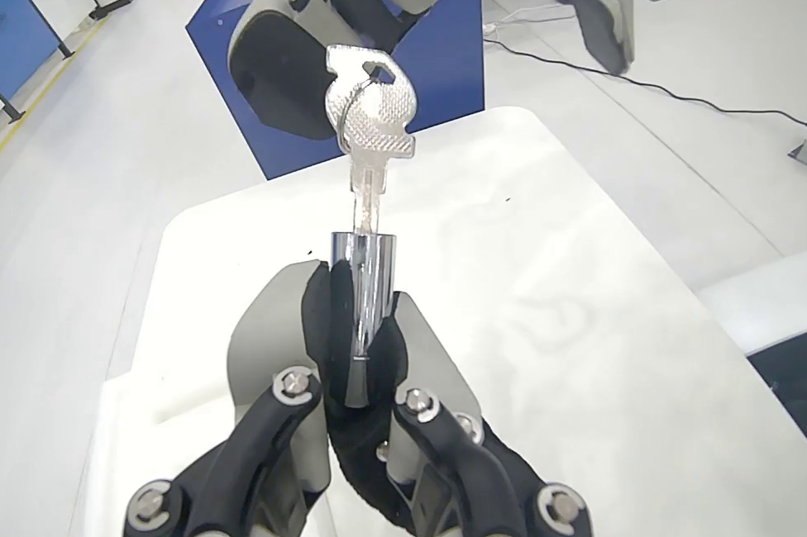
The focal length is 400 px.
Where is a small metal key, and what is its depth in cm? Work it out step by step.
Pixel: (370, 111)
Edges: (366, 233), (372, 50)
Size in pixels = sqrt((372 - 366)^2 + (233 - 50)^2) = 183 px
Real size: about 5.7 cm
Depth = focal length * real size / size in pixels = 400 * 5.7 / 183 = 12.5 cm
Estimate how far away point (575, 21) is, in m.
1.897
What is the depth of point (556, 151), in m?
0.509
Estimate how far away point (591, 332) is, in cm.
35.7
